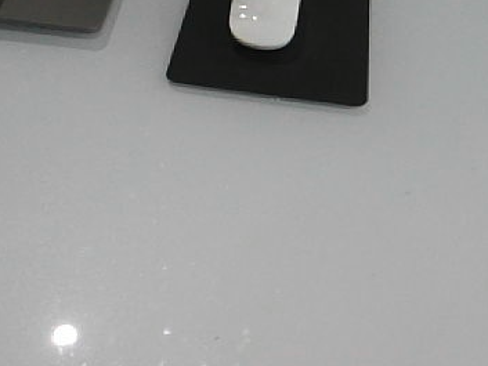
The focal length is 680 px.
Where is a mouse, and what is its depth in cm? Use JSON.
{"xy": [263, 17], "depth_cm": 57.5}
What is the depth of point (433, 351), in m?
0.41
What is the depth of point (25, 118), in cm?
50.4
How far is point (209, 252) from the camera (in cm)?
44.2
